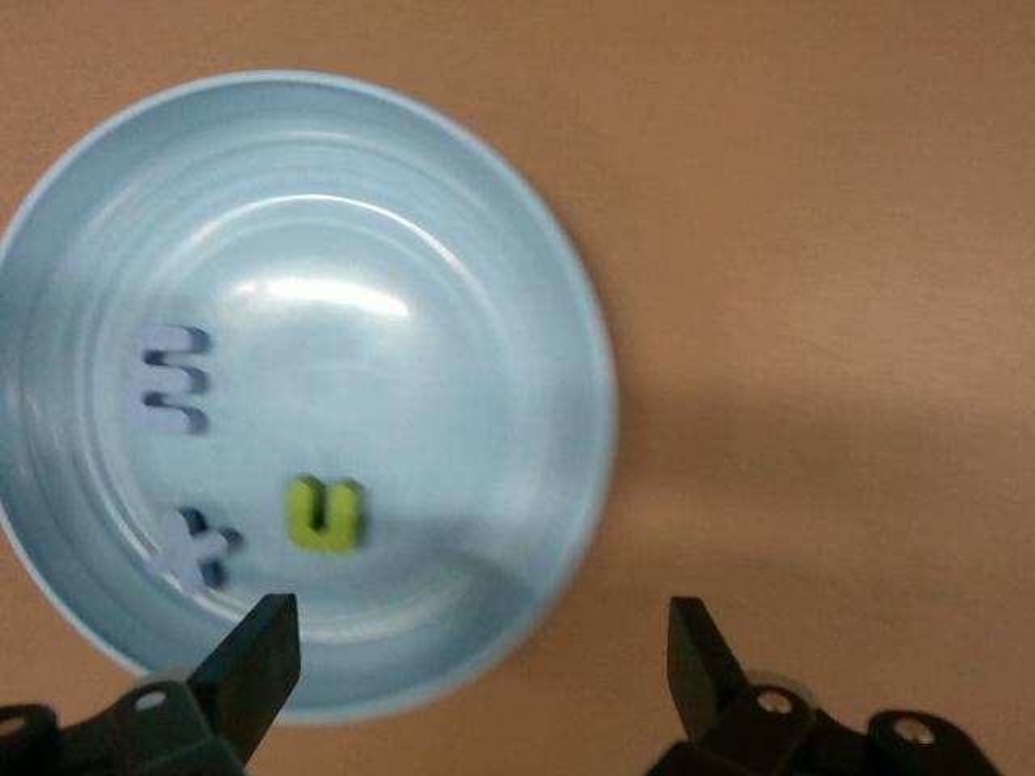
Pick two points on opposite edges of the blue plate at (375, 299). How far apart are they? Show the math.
True size ~ 19.6 cm
Edges: (307, 73), (307, 718)
Size in pixels = 718 - 73 = 645 px
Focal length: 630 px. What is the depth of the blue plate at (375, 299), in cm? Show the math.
Depth = focal length * true size / size in pixels = 630 * 19.6 / 645 = 19.1 cm
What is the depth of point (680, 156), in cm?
20.2
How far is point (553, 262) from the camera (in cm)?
18.4
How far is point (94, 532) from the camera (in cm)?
21.3
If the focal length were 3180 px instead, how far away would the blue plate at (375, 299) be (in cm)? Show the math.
Depth = focal length * true size / size in pixels = 3180 * 19.6 / 645 = 96.6 cm
